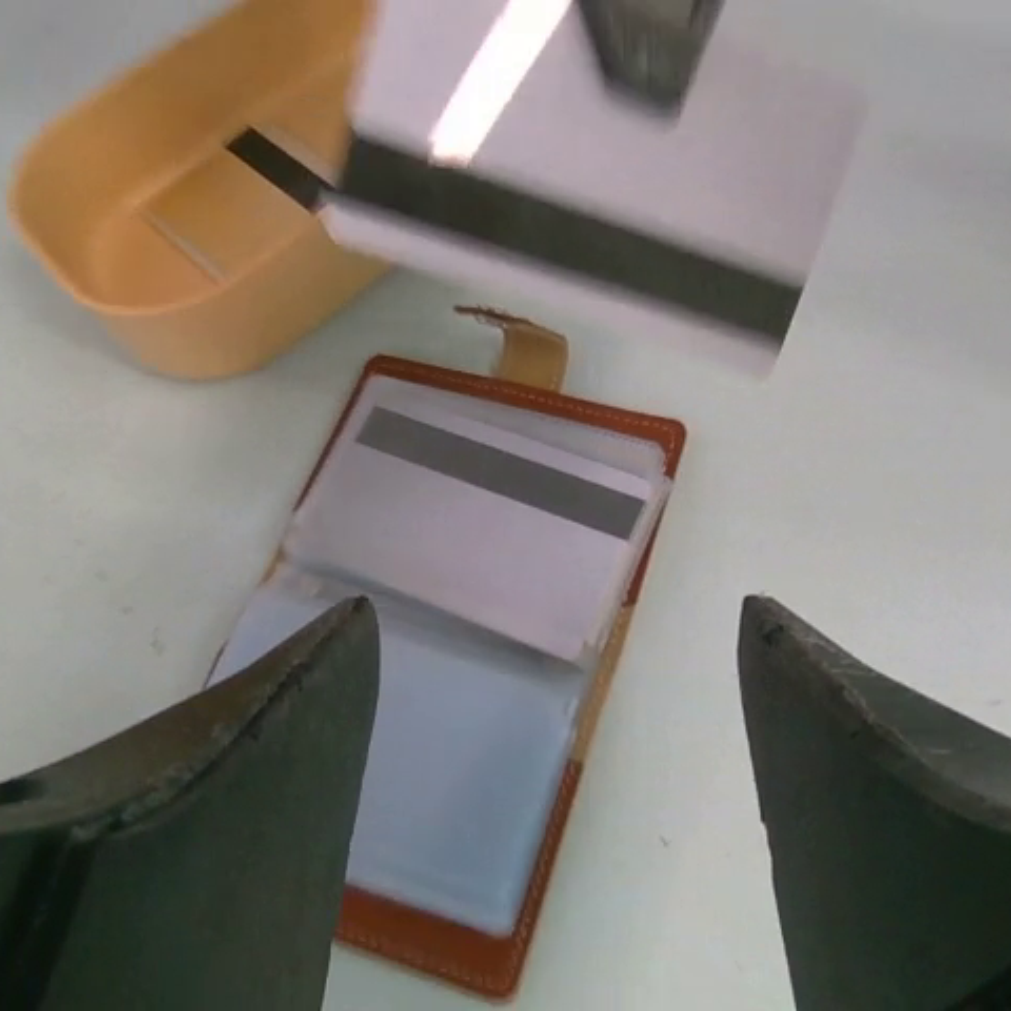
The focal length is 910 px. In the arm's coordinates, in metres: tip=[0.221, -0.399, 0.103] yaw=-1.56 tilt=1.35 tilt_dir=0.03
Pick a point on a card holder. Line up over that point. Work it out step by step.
Card holder: at (491, 704)
Going straight down, the gripper lands at: (594, 734)
Error right in the picture ≈ -0.025 m
Error up in the picture ≈ 0.007 m
Picture right, in the arm's axes = (cos(yaw), sin(yaw)) = (cos(-1.56), sin(-1.56)) = (0.011, -1.000)
Picture up, in the arm's axes = (-sin(yaw), cos(yaw)) = (1.000, 0.011)
Move = error right * picture right + error up * picture up = -0.025 * (0.011, -1.000) + 0.007 * (1.000, 0.011) = (0.007, 0.025) m
New position = tip + move = (0.221, -0.399) + (0.007, 0.025) = (0.228, -0.374) m
Length of the move = sqrt(0.007^2 + 0.025^2) = 0.026 m
Lined up already (within 0.02 m)? 0.026 >= 0.02, so no
